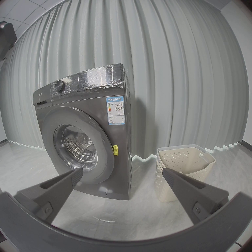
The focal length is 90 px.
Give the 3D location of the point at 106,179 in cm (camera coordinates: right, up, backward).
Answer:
(-11.4, -31.2, -44.3)

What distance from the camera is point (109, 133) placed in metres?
0.36

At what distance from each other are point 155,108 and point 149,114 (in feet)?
0.34

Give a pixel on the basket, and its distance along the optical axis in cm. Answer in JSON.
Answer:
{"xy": [182, 167], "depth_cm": 63.7}

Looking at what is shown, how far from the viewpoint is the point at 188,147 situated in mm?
596

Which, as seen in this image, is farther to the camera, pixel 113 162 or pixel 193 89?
pixel 193 89

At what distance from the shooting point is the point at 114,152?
38.3cm

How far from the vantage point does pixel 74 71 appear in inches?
29.79

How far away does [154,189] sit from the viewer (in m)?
0.60

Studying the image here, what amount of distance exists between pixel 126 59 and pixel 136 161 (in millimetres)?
1108

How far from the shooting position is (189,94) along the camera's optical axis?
76.2 centimetres

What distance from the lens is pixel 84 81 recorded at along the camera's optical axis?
29.5 cm

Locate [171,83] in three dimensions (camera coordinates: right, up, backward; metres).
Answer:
(0.457, 0.420, -0.738)

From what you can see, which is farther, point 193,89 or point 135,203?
point 193,89

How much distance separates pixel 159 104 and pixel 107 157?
73.5 centimetres

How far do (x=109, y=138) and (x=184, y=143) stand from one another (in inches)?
38.23

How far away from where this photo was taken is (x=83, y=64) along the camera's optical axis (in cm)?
71.0

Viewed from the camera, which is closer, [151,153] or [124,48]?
[124,48]
